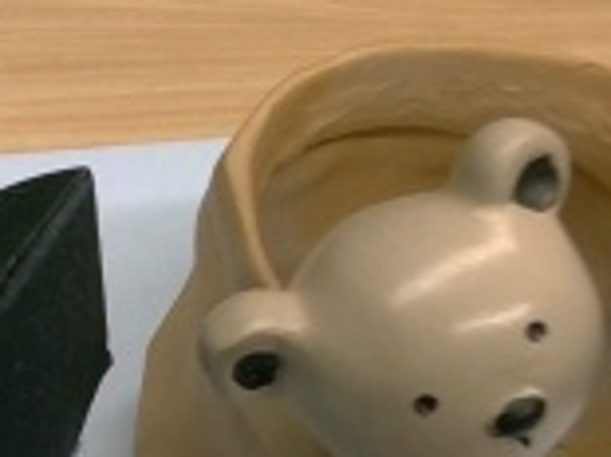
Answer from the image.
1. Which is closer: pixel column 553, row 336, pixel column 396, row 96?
pixel column 553, row 336
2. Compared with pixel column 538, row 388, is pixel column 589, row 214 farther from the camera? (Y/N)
Y
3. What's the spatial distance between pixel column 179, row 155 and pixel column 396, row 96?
92 mm
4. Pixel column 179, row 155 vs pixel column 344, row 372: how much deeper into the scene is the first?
137 mm
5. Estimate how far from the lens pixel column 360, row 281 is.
70 mm
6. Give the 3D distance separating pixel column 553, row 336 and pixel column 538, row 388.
4 mm
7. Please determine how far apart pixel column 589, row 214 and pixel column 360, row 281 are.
70 mm
